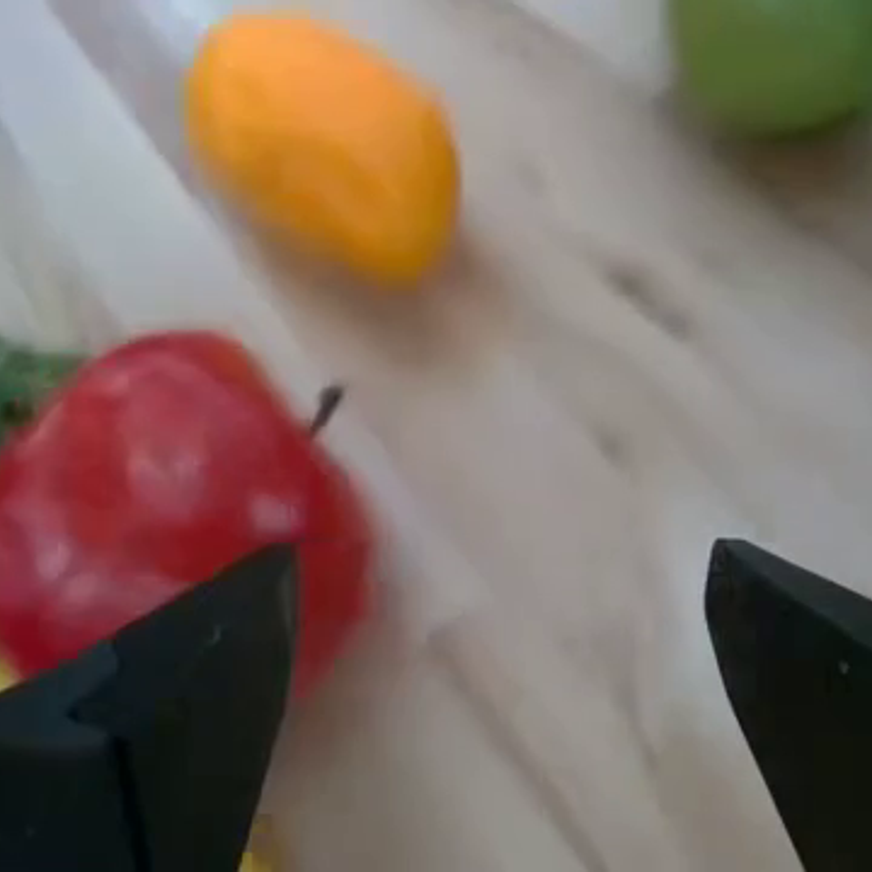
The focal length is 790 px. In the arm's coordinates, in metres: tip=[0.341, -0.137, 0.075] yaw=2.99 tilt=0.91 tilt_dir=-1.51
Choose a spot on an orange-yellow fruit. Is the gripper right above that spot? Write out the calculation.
Orange-yellow fruit: at (323, 141)
Going straight down, the gripper lands at: (574, 695)
Offset right in the picture ≈ -0.046 m
Offset up in the picture ≈ 0.128 m
Picture right, in the arm's axes = (cos(yaw), sin(yaw)) = (cos(2.99), sin(2.99)) = (-0.989, 0.151)
Picture up, in the arm's axes = (-sin(yaw), cos(yaw)) = (-0.151, -0.989)
Move = offset right · picture right + offset up · picture up = -0.046 · (-0.989, 0.151) + 0.128 · (-0.151, -0.989) = (0.026, -0.134) m
Target = tip + move = (0.341, -0.137) + (0.026, -0.134) = (0.367, -0.271) m
Length of the move = √(0.026² + (-0.134)²) = 0.136 m
Lined up (within 0.02 m)? 0.136 ≥ 0.02, so no
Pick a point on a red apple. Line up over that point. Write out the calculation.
Red apple: at (161, 514)
Going straight down, the gripper lands at: (574, 695)
Offset right in the picture ≈ -0.060 m
Offset up in the picture ≈ 0.018 m
Picture right, in the arm's axes = (cos(yaw), sin(yaw)) = (cos(2.99), sin(2.99)) = (-0.989, 0.151)
Picture up, in the arm's axes = (-sin(yaw), cos(yaw)) = (-0.151, -0.989)
Move = offset right · picture right + offset up · picture up = -0.060 · (-0.989, 0.151) + 0.018 · (-0.151, -0.989) = (0.057, -0.027) m
Target = tip + move = (0.341, -0.137) + (0.057, -0.027) = (0.398, -0.164) m
Length of the move = √(0.057² + (-0.027)²) = 0.063 m
Lined up before moving (within 0.02 m)? 0.063 ≥ 0.02, so no
